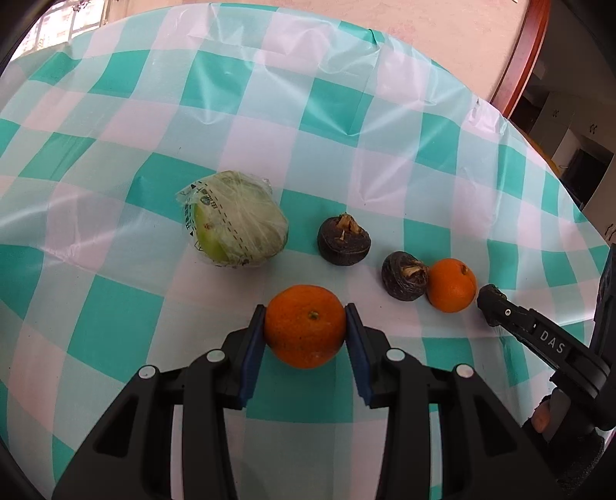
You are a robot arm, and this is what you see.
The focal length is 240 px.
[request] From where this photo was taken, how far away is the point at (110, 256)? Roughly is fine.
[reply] About 5 inches.
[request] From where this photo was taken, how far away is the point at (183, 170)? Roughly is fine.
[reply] About 6 inches.
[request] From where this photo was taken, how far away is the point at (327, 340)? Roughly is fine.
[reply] About 4 inches.
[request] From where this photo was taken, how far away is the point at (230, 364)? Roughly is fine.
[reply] About 3 inches.
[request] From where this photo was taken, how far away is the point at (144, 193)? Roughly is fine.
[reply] About 5 inches.
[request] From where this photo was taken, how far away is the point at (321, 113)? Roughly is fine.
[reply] About 7 inches.
